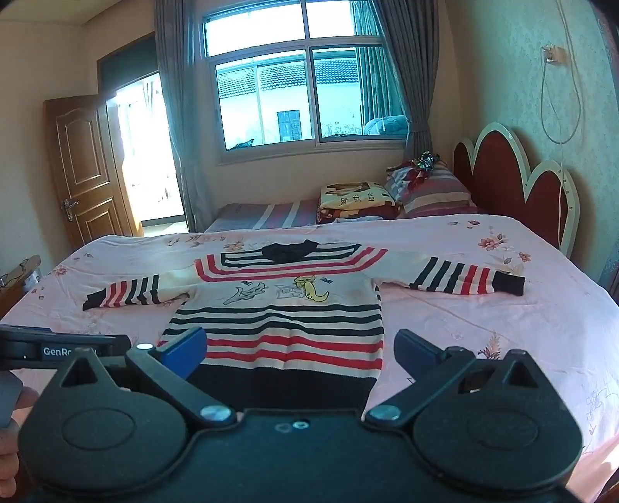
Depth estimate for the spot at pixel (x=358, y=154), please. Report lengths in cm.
The spot at pixel (x=358, y=154) sits about 217cm away.
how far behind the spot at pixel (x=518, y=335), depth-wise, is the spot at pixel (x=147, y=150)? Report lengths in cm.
The gap is 279cm.
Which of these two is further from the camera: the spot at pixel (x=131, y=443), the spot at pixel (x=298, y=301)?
Farther: the spot at pixel (x=298, y=301)
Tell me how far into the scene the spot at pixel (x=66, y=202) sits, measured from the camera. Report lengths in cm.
Close to 180cm.
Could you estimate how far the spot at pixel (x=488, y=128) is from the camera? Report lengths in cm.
The camera is 140cm from the spot at pixel (x=488, y=128).
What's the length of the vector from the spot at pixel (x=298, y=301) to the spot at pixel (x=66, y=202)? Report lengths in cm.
That's roughly 242cm.
